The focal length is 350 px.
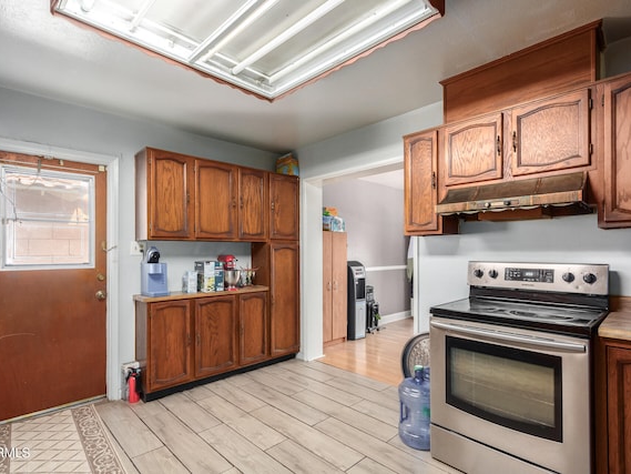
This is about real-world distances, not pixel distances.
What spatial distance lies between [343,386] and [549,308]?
1912 millimetres

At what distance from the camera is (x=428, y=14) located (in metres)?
1.66

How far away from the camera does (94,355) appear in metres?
2.98

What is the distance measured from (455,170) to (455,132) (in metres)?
0.26

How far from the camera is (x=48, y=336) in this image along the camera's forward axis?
9.00 ft

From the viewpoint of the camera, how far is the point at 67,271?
2836 mm

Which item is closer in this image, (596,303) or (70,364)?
(596,303)

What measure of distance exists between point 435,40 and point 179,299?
2.79 meters

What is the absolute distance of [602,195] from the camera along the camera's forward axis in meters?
1.93

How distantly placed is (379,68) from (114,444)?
10.2 ft

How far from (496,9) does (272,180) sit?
8.53 feet

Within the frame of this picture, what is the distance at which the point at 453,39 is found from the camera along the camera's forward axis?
2062 millimetres

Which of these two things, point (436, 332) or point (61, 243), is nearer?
point (436, 332)

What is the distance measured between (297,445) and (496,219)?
2.07 meters

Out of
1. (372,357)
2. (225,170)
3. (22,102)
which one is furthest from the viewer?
(372,357)

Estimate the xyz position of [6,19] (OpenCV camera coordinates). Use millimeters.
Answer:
(-1624, -1140, 1784)

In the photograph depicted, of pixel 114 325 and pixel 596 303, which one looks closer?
pixel 596 303

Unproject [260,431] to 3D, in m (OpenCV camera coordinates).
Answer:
(-0.40, 1.40, 2.50)

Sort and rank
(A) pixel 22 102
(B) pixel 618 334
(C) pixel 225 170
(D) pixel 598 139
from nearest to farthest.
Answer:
(B) pixel 618 334 < (D) pixel 598 139 < (A) pixel 22 102 < (C) pixel 225 170

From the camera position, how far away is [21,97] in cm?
261

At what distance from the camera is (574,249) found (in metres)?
2.26

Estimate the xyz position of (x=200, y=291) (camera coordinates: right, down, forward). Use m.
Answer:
(-1.15, 0.54, 3.43)

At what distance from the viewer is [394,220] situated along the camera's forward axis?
6711 mm
